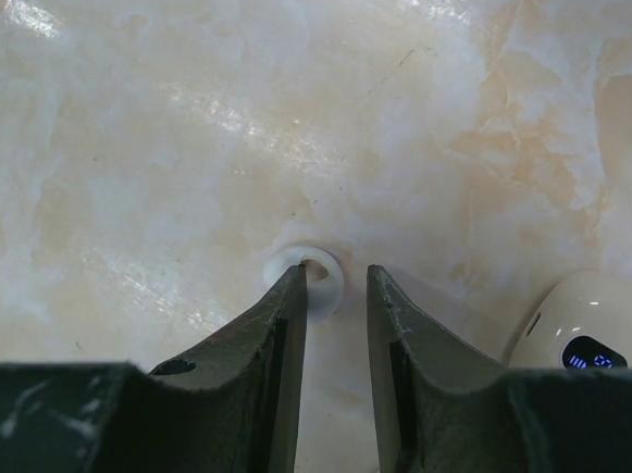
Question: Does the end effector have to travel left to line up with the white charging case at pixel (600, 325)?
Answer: No

